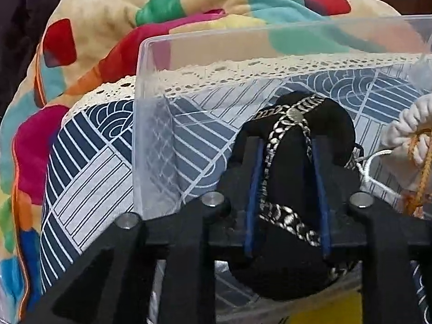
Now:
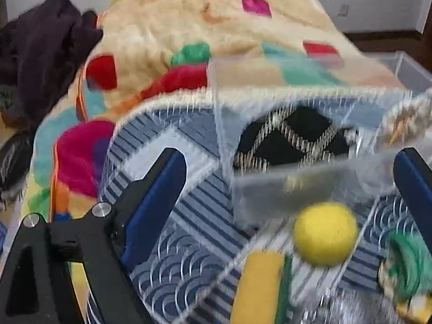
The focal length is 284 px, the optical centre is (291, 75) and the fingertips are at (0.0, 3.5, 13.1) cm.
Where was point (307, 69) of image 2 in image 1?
[305, 26]
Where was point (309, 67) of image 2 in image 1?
[307, 22]
